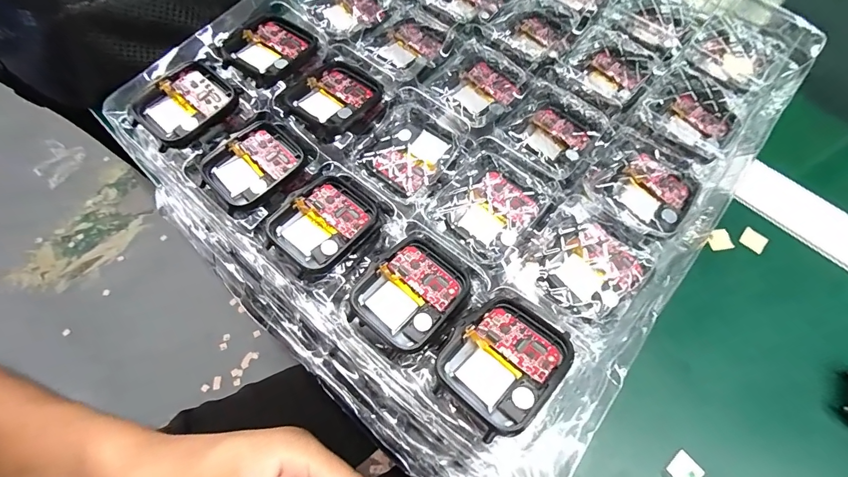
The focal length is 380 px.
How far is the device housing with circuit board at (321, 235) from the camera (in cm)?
17.4
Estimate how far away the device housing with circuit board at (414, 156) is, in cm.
19.8
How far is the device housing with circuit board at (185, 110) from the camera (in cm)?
19.3
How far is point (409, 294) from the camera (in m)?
0.15
